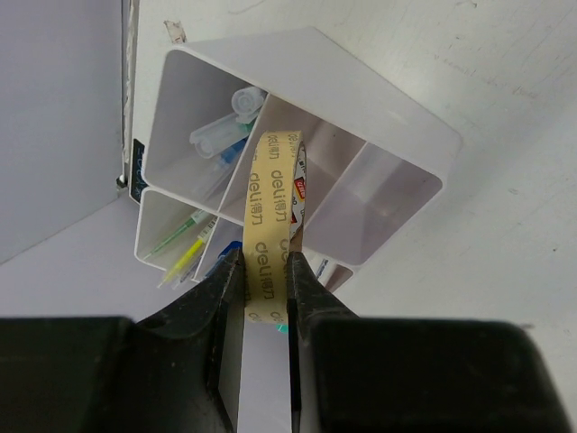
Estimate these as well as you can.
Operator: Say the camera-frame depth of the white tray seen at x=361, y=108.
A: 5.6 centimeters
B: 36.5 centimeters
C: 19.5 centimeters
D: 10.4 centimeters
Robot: C
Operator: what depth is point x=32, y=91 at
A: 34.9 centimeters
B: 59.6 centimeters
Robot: A
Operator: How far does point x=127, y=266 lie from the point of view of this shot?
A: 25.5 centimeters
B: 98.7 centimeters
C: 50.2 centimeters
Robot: C
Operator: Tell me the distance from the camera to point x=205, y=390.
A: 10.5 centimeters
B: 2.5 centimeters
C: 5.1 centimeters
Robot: C
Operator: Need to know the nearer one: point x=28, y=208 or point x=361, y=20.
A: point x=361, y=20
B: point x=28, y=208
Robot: A
